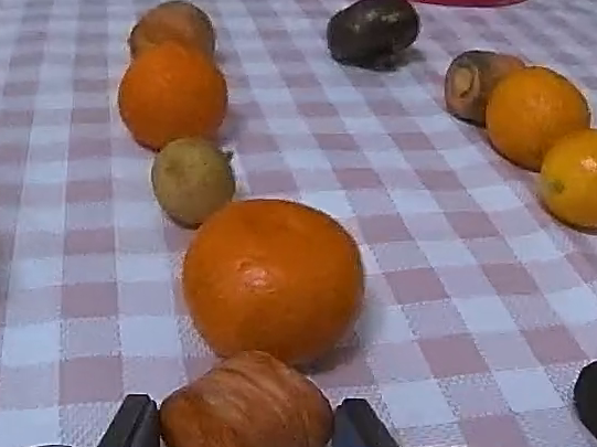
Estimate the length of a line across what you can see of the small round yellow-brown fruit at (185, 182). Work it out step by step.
Actual size ≈ 2.4 cm
Opposite edges: (158, 203), (224, 153)
Apparent size = √((224 − 158)² + (203 − 153)²) = 83 px
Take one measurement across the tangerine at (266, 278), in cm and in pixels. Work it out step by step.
Actual size ≈ 4.1 cm
Opposite edges: (182, 270), (363, 289)
Apparent size = √((363 − 182)² + (289 − 270)²) = 182 px
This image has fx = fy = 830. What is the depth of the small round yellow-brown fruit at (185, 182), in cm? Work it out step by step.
Depth = focal length × actual size ÷ apparent size = 830 × 2.4 ÷ 83 = 24.0 cm
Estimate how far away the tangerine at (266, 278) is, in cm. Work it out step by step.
Depth = focal length × actual size ÷ apparent size = 830 × 4.1 ÷ 182 = 18.7 cm
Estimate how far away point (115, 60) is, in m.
0.359
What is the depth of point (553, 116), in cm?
27.1
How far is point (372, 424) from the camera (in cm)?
13.2
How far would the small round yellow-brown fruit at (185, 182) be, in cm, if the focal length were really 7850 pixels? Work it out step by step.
Depth = focal length × actual size ÷ apparent size = 7850 × 2.4 ÷ 83 = 227.0 cm
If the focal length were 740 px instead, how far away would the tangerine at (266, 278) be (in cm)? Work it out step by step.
Depth = focal length × actual size ÷ apparent size = 740 × 4.1 ÷ 182 = 16.7 cm
